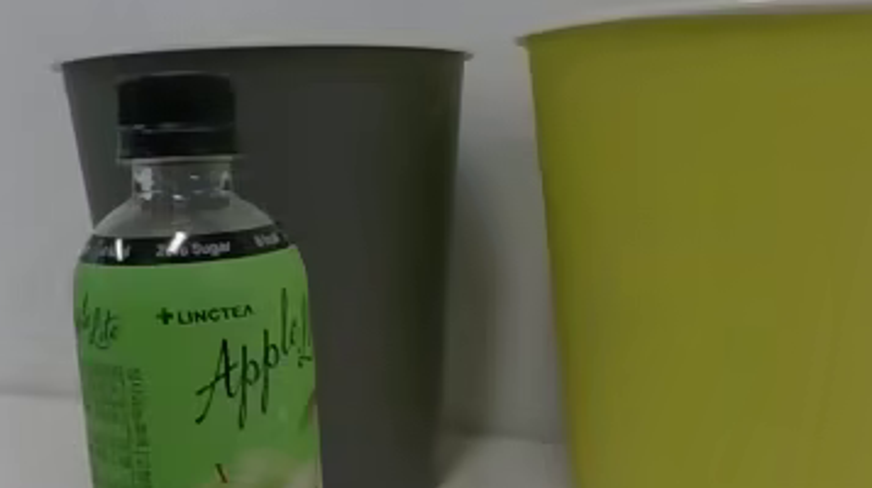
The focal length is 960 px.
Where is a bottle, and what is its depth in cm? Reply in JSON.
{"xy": [191, 330], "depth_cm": 23.3}
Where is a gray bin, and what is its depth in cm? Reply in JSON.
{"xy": [362, 167], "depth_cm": 41.3}
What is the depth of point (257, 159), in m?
0.396
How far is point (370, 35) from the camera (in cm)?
55.5
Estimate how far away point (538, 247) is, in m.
0.561
